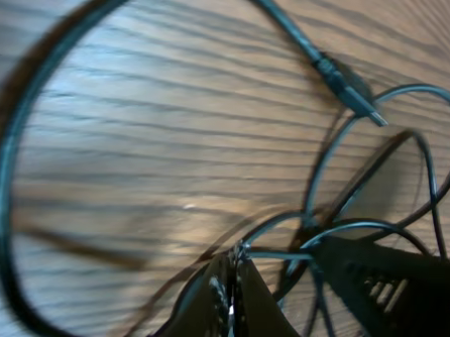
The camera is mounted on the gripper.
How much space is there between your fingertips and the small plug at <343, 81>? A rough figure will do. Don't use digits. Answer: Eleven centimetres
